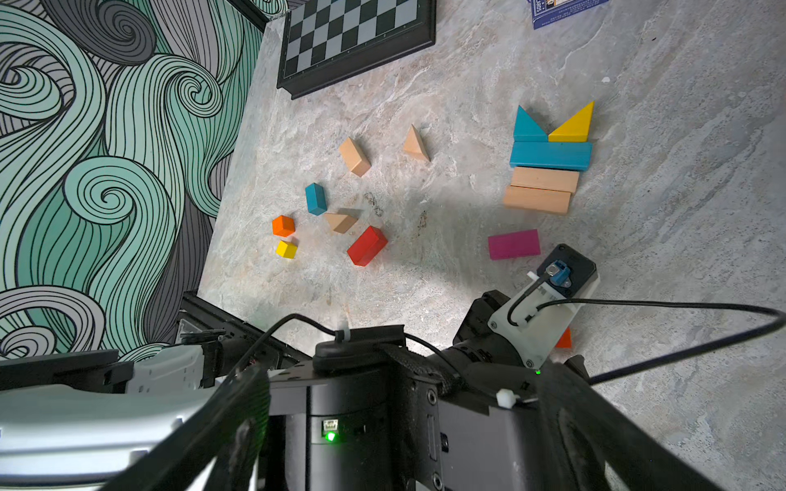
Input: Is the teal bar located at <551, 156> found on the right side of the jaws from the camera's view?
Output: yep
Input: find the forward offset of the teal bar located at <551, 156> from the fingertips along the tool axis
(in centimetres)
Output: The along-axis distance from the fingertips to the teal bar located at <551, 156> works out to 29.7 cm.
